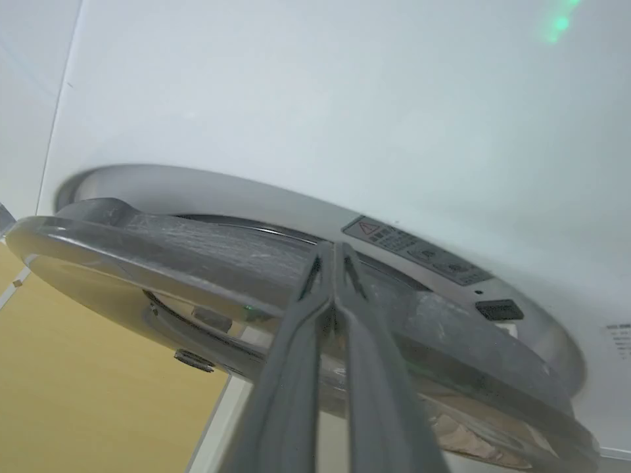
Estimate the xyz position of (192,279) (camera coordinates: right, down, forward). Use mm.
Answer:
(-43, 15, 116)

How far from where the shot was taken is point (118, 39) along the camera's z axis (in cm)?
11.0

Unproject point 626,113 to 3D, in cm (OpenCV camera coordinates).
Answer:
(7.6, -3.0, 7.3)

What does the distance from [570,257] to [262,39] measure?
0.425 feet

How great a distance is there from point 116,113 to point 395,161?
4.72 inches

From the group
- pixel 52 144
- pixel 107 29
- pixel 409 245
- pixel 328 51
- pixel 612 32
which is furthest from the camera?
pixel 52 144

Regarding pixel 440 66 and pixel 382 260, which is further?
pixel 382 260

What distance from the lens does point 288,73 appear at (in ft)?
0.319

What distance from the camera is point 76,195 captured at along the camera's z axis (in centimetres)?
21.2

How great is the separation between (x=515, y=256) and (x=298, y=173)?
0.301 ft

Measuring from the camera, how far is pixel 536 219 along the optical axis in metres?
0.106

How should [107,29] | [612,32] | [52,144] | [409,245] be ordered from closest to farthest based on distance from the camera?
[612,32] < [107,29] < [409,245] < [52,144]

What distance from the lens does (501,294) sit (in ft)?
0.490

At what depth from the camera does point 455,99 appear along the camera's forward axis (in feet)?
0.281

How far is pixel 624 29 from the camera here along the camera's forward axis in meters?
0.062

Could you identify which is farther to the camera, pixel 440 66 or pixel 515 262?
pixel 515 262

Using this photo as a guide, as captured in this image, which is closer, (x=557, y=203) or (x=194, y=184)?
(x=557, y=203)

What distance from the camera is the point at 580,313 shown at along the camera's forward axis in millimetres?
141

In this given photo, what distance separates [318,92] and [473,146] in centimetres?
4.9

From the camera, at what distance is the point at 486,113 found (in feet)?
0.280

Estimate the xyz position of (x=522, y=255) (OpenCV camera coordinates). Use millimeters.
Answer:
(80, 7, 122)

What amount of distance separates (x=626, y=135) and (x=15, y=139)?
10.87 inches

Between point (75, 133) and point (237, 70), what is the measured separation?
4.31 inches
